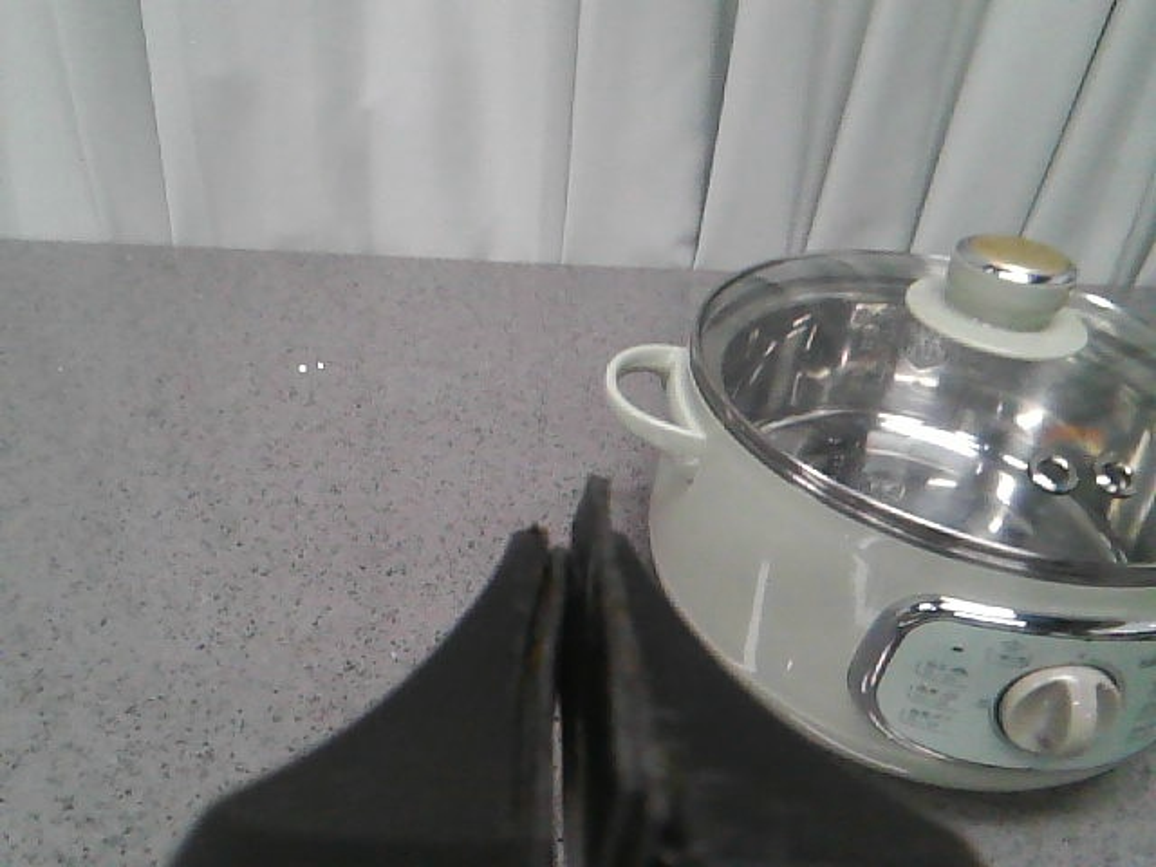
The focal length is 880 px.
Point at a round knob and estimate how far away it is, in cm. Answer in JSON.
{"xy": [1057, 708], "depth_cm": 29.0}
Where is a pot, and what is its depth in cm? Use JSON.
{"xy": [905, 524], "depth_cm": 28.9}
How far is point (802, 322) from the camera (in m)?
0.457
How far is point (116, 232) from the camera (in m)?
0.712
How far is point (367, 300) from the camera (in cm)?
67.7
